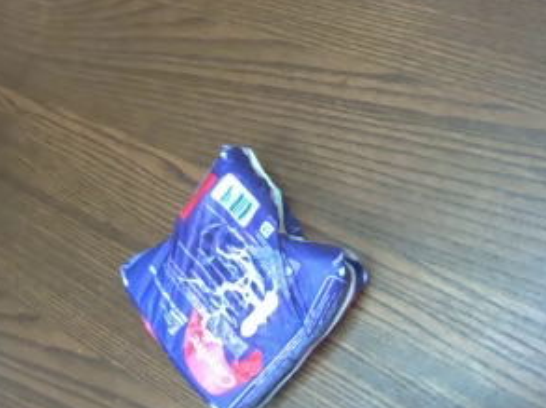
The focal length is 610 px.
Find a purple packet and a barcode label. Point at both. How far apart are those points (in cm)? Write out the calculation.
Purple packet: at (243, 291), depth ~ 36.5 cm
Barcode label: at (233, 198), depth ~ 38.7 cm
Gap across the image ~ 5.7 cm
Depth gap = 38.7 - 36.5 = 2.2 cm
Straight-line distance = sqrt(gap across the image**2 + depth gap**2) = sqrt(5.7**2 + 2.2**2) = 6.1 cm
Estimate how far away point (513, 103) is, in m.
0.403
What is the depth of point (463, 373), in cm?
36.8
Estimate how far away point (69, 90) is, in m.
0.545
